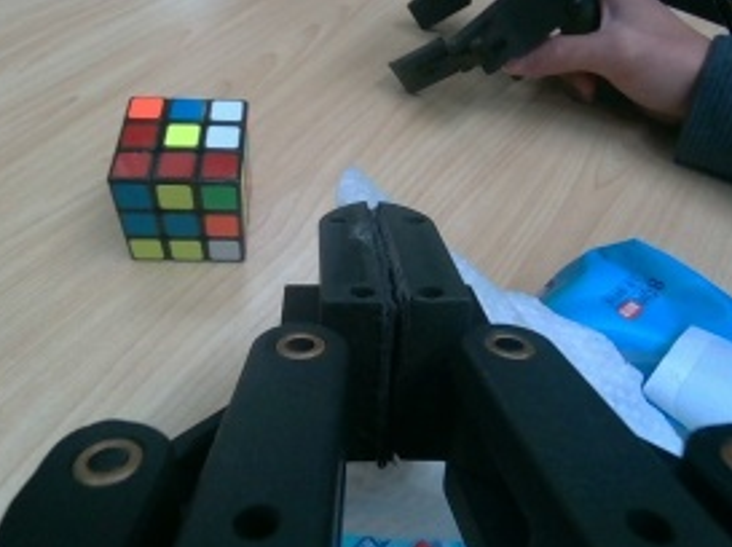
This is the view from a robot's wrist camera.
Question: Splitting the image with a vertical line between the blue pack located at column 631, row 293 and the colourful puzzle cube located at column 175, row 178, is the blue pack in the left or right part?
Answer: Right.

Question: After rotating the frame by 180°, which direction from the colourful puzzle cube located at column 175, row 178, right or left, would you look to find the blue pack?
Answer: Left.

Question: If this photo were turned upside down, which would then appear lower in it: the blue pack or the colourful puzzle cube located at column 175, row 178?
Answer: The colourful puzzle cube.

